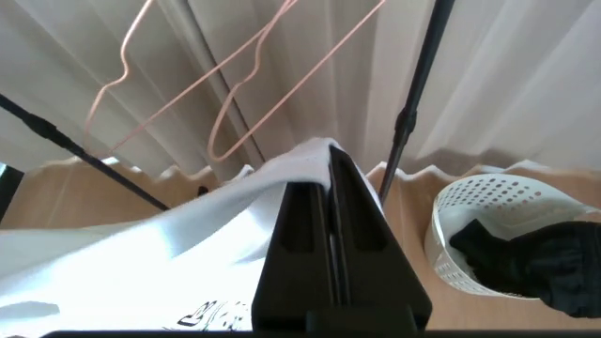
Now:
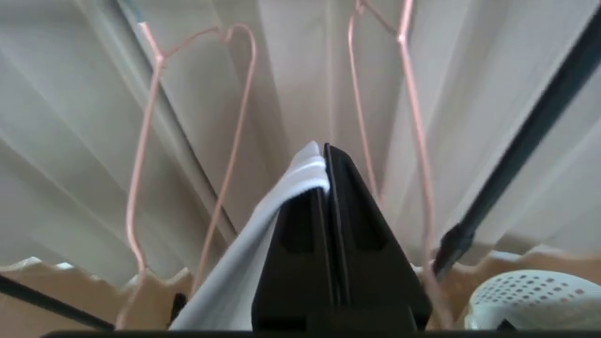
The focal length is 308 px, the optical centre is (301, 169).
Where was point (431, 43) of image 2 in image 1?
out of view
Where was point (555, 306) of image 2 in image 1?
[518, 207]
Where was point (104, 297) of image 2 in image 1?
[141, 185]
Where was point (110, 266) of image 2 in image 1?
[144, 158]
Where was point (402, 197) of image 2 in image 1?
[394, 105]
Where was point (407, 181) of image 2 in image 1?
[398, 89]
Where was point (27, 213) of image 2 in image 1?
[75, 106]
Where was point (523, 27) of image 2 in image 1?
out of view
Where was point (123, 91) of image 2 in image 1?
out of view
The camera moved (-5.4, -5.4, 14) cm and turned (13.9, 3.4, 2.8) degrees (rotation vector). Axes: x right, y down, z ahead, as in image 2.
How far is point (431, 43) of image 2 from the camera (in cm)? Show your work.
In image 1: out of view, so can't triangulate
Depth by eye: about 48.6 cm
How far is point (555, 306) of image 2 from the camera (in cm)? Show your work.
In image 1: (518, 207)
Lens distortion: small
With the camera's turn undone = (518, 207) rotated by (-13.9, -3.4, -2.8) degrees = (506, 273)
Parallax in x = 506 - 555 = -49 px
Pixels from centre = 506 - 301 = 205 px
Depth = (focal length * move right - pixels from centre * move ahead) / parallax = (308 * (-5.4) - 205 * 14) / (-49) = (-1663.2 - 2870) / (-49) = -4533.2 / (-49) = 92.5 cm
